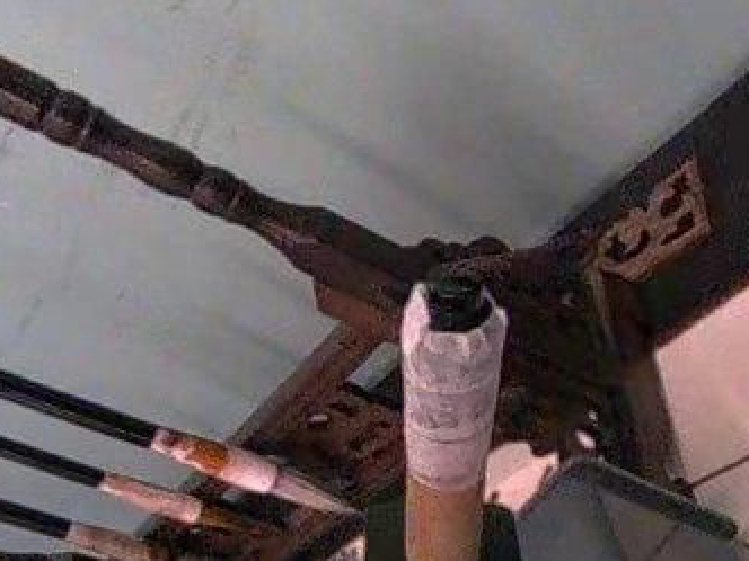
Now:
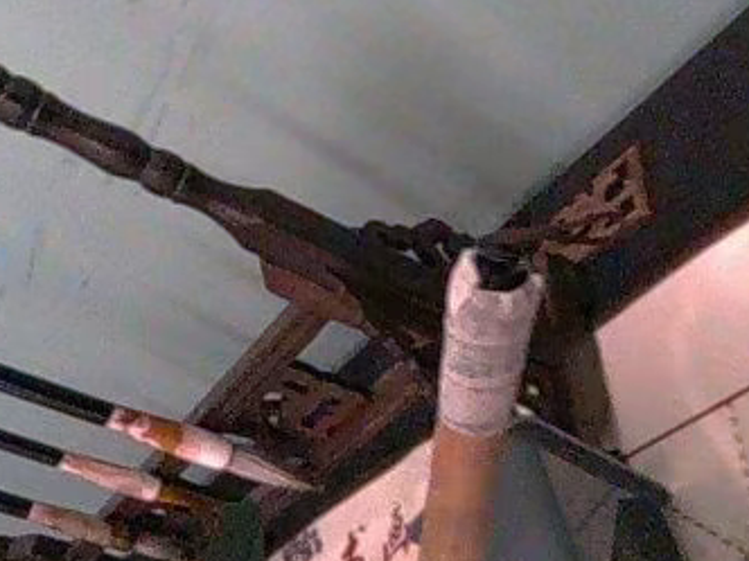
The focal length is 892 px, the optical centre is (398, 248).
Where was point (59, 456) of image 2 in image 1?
[99, 476]
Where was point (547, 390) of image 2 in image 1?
[606, 415]
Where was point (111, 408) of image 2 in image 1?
[154, 430]
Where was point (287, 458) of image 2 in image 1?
[332, 480]
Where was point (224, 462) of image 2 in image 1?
[268, 485]
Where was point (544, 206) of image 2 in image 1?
[596, 220]
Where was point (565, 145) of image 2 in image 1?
[616, 157]
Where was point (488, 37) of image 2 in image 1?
[540, 46]
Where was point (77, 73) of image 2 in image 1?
[118, 83]
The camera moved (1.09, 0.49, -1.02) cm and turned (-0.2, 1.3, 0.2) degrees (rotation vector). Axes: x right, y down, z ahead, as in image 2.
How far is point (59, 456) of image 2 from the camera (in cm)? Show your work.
Same point in image 1: (99, 476)
Lens distortion: small
Without the rotation = (99, 476) rotated by (0.2, -1.3, -0.2) degrees = (77, 476)
Parallax in y = 476 - 456 = 20 px
Pixels from centre = 476 - 248 = 228 px
Depth = (focal length * move down - pixels from centre * move ahead) / parallax = (892 * 0.49 - 228 * (-1.02)) / 20 = (437.08 - (-232.56)) / 20 = 669.64 / 20 = 33.5 cm
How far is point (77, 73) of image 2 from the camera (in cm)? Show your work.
Same point in image 1: (118, 83)
Lens distortion: small
Without the rotation = (118, 83) rotated by (0.2, -1.3, -0.2) degrees = (95, 80)
Parallax in x = 95 - 77 = 18 px
Pixels from centre = 95 - 398 = -303 px
Depth = (focal length * move right - pixels from centre * move ahead) / parallax = (892 * 1.09 - (-303) * (-1.02)) / 18 = (972.28 - 309.06) / 18 = 663.22 / 18 = 36.8 cm
